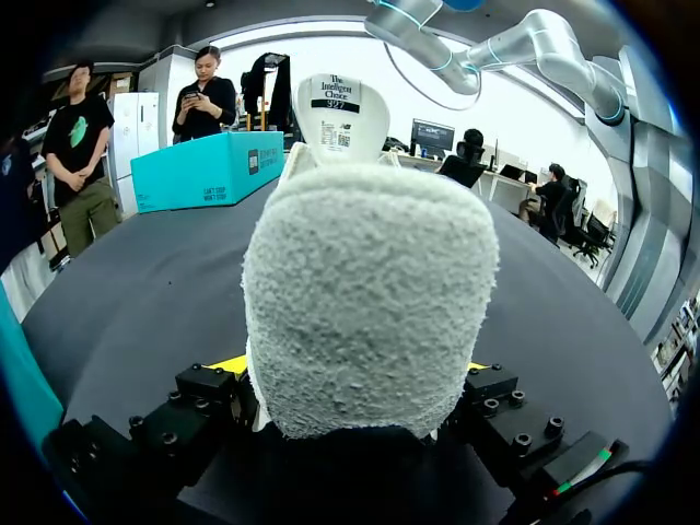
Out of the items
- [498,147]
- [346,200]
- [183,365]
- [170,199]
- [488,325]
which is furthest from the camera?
[498,147]

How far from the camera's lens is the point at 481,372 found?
0.229ft

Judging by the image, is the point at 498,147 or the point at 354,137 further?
the point at 498,147

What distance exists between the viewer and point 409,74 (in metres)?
2.182

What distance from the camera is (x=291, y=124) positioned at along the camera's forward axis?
2007 millimetres

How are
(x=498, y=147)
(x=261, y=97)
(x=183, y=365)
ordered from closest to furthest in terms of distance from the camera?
(x=183, y=365) → (x=261, y=97) → (x=498, y=147)

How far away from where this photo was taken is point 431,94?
7.632 feet

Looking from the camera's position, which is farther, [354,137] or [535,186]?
[535,186]

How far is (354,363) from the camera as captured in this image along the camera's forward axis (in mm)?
49

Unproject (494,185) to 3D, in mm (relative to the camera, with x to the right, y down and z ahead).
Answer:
(1962, -1105, 2495)

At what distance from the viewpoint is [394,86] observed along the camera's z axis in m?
2.306

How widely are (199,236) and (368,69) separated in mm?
3205

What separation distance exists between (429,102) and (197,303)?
11.105ft

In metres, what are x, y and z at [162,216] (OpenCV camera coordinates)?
(-0.380, -0.106, 0.351)

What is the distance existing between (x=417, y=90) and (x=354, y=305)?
3356mm

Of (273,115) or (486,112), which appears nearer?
(273,115)

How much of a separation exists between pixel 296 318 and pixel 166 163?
502 mm

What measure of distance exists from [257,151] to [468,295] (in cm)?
54.2

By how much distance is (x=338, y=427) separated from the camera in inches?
2.11

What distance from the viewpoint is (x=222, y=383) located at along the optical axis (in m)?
0.061

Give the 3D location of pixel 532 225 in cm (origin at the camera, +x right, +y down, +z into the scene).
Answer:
(262.3, -60.2, 248.6)

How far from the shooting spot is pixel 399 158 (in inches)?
92.52

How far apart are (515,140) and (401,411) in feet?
13.192
